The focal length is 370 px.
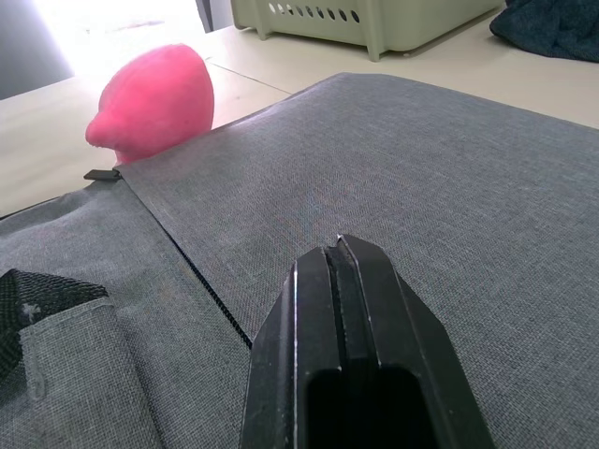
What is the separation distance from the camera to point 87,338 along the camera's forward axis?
9.9cm

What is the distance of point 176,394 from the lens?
0.091m

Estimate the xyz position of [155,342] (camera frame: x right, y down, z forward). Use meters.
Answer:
(-0.041, 0.034, 0.106)

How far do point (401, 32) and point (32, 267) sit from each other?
38.5 cm

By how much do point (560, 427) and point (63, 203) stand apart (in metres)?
0.226

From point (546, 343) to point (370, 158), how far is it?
0.342 feet

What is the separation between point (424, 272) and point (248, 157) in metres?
0.119

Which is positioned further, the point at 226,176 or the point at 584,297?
the point at 226,176

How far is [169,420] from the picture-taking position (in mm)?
86

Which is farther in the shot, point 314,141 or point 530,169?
point 314,141

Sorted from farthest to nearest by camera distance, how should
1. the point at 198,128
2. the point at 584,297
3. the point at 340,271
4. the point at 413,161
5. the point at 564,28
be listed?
the point at 564,28 → the point at 198,128 → the point at 413,161 → the point at 584,297 → the point at 340,271

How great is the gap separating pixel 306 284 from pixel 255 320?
40 millimetres

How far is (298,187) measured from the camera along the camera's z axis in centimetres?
15.8

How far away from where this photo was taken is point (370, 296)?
6.5 centimetres

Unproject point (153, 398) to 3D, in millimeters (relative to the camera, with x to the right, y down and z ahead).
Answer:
(-37, 44, 92)

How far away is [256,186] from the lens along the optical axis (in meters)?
0.166

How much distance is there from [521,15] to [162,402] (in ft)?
1.523

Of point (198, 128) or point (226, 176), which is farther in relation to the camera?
point (198, 128)

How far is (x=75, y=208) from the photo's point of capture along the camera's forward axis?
0.196m

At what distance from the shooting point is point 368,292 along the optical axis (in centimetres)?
6.6

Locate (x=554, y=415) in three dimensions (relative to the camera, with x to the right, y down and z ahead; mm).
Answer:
(52, 39, 74)

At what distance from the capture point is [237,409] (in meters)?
0.084

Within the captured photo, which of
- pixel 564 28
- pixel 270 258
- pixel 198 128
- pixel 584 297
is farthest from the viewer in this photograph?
pixel 564 28
